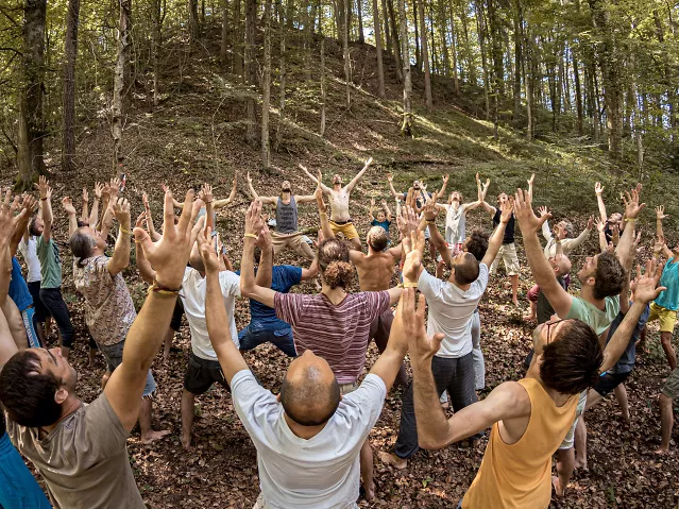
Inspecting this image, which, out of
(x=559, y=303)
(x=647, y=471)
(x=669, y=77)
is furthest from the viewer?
(x=669, y=77)

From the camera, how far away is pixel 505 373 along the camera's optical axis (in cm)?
759

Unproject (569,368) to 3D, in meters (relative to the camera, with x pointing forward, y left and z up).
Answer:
(2.58, -1.26, -0.63)

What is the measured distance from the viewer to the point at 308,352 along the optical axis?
7.54 ft

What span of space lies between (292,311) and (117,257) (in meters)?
1.94

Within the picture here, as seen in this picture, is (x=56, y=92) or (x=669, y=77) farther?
(x=669, y=77)

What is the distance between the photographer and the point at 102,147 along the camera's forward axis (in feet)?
46.1

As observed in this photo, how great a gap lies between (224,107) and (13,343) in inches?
740

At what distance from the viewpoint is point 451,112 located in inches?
1166

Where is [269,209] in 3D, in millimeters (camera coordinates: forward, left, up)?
(13937, 2193, 1386)

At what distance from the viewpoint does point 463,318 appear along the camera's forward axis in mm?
4998

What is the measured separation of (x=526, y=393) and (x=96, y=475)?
2.29 metres

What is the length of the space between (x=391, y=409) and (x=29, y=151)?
10.9m

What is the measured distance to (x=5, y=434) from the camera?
3326mm

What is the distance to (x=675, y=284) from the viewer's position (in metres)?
7.44

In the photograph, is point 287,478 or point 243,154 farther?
point 243,154

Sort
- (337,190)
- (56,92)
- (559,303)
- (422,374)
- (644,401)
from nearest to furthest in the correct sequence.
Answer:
(422,374) → (559,303) → (644,401) → (337,190) → (56,92)

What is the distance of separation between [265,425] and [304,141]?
18.1m

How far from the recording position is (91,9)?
1328 cm

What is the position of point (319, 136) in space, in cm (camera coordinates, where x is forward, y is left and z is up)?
(2064, 95, 539)

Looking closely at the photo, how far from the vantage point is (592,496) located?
5279 mm

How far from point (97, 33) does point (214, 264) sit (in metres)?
14.0

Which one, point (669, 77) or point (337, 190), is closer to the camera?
point (337, 190)
